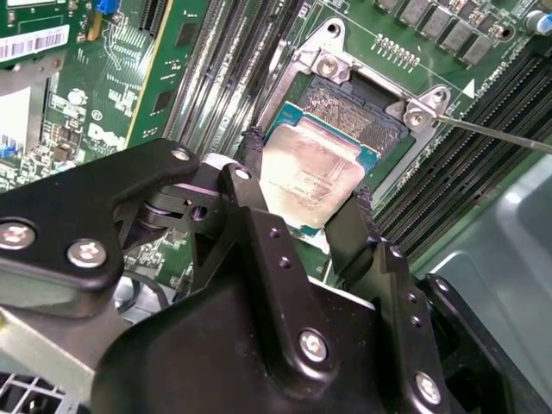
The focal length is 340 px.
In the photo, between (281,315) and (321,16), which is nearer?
(281,315)

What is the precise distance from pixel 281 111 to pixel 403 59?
0.191 feet

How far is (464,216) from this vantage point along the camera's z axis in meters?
0.184

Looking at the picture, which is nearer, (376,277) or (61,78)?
(376,277)

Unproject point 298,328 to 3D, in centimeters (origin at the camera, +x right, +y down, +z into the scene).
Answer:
(0.5, 2.3, 6.3)

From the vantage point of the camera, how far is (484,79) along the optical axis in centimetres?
14.7

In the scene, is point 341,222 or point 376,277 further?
point 341,222

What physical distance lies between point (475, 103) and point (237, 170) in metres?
0.116

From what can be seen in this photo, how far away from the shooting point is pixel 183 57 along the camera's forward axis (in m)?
0.141

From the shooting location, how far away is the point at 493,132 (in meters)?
0.120

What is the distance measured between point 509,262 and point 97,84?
21.2 centimetres

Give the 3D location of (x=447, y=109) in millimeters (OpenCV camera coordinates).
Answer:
(79, -44, 155)

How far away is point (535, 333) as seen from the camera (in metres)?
0.135

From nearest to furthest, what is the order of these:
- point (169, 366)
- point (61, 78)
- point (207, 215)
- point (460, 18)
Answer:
point (169, 366) → point (207, 215) → point (460, 18) → point (61, 78)

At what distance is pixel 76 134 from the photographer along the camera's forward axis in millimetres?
176

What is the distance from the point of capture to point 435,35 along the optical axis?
13.3 centimetres

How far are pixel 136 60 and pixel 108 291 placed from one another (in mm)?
127

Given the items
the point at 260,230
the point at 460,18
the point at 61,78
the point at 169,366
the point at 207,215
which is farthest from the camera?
the point at 61,78

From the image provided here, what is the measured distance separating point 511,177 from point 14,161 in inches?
10.47

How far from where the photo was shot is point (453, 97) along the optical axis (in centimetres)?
15.2

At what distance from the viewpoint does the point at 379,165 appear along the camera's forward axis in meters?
0.171

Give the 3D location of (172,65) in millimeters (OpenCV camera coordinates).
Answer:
(-41, -56, 137)

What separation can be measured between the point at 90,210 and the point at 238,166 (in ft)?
0.177
